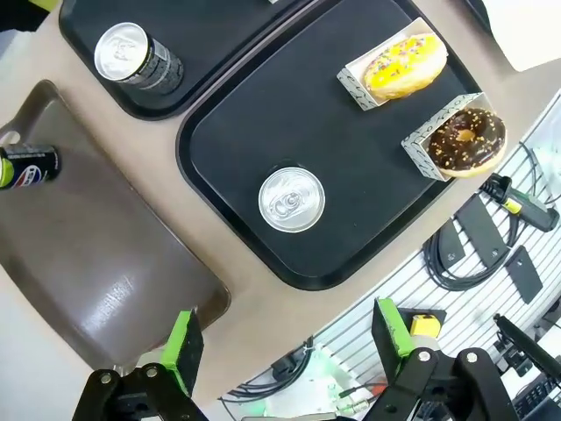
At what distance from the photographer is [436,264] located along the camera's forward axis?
1.726 ft

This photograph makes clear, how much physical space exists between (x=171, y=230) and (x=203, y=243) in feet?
0.140

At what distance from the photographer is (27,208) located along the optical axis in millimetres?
361

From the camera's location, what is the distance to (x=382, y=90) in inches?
10.61

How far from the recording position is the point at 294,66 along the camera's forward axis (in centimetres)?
32.6

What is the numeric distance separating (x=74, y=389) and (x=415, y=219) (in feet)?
2.139

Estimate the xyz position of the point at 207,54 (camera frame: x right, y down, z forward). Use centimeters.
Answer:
(-8.2, -18.0, 32.1)

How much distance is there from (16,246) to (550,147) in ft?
3.286

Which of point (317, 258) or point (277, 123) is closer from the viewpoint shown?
point (277, 123)

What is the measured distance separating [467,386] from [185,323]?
4.47 inches

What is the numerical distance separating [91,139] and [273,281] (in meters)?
0.292

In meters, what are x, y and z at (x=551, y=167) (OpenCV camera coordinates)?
(0.568, -0.097, 0.484)

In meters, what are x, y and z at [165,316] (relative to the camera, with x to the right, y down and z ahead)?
(-0.156, 0.138, 0.398)

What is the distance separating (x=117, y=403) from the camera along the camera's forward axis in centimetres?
8.3

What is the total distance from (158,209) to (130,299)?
13.9cm

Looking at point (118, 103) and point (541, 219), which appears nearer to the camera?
point (118, 103)

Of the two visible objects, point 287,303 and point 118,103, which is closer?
point 118,103

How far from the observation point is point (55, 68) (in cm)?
31.9

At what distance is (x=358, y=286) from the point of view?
388 mm

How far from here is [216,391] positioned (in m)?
0.433

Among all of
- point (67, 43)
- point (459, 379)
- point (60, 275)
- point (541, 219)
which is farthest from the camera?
point (541, 219)

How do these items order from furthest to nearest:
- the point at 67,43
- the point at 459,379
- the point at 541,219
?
the point at 541,219 → the point at 67,43 → the point at 459,379

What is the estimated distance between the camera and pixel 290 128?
13.48 inches
